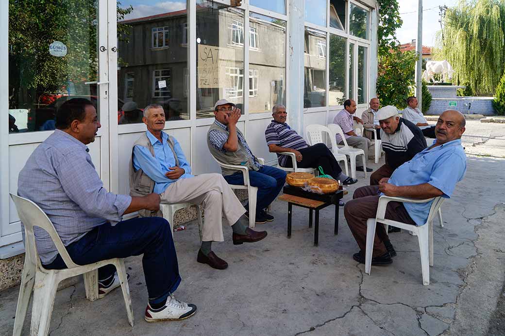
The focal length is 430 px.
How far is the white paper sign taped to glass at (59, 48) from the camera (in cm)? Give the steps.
Edges: (48, 49), (67, 49)
Real span ≈ 14.9 cm
Span in pixels = 67 - 48 = 19 px
Distance from the camera = focal length × real span / span in pixels = 430 × 14.9 / 19 = 337.2 cm
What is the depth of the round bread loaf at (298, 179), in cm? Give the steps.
Edges: (286, 175), (314, 176)
Real span ≈ 27.0 cm
Span in pixels = √((314 - 286)² + (176 - 175)²) = 28 px
Distance from the camera = focal length × real span / span in pixels = 430 × 27.0 / 28 = 414.6 cm
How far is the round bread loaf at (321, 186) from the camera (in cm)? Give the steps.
Edges: (307, 183), (339, 187)
Real span ≈ 30.2 cm
Span in pixels = √((339 - 307)² + (187 - 183)²) = 32 px
Distance from the camera = focal length × real span / span in pixels = 430 × 30.2 / 32 = 405.8 cm
